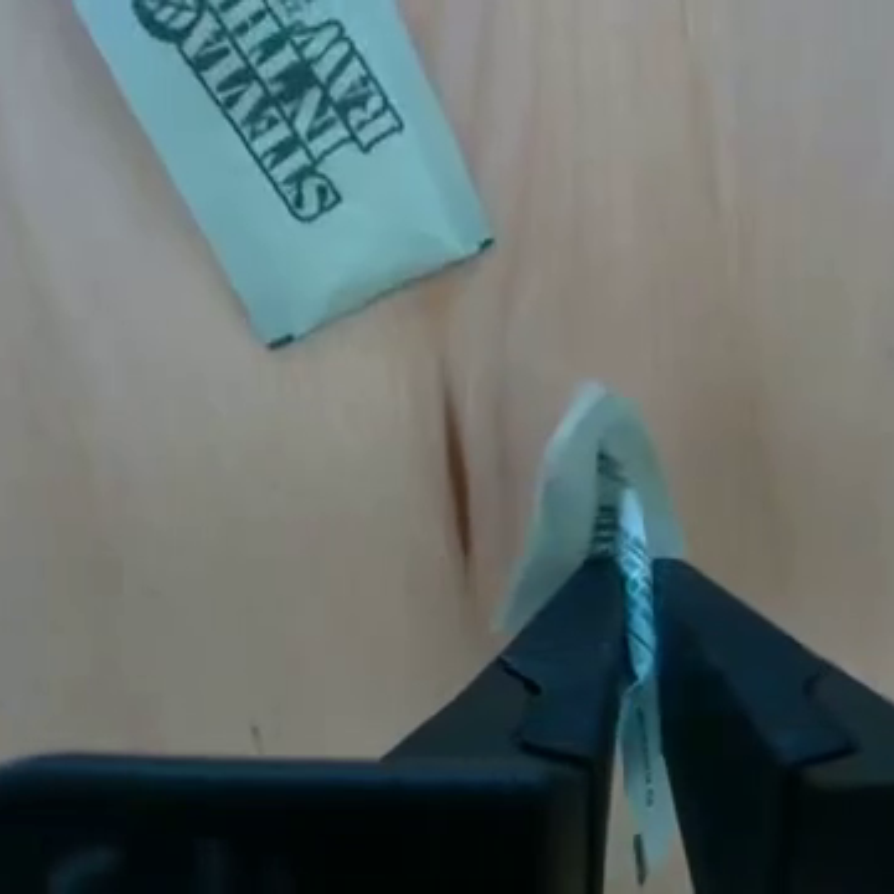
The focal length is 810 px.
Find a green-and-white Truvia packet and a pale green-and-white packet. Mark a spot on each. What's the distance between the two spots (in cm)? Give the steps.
Green-and-white Truvia packet: pixel (279, 90), depth ≈ 10.2 cm
Pale green-and-white packet: pixel (604, 507), depth ≈ 11.1 cm
Difference across the image ≈ 6.8 cm
Depth difference = 11.1 - 10.2 = 0.9 cm
Distance = √(difference across the image² + depth difference²) = √(6.8² + 0.9²) = 6.9 cm
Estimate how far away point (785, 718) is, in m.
0.064
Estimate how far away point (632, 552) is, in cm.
10.5
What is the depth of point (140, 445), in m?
0.112
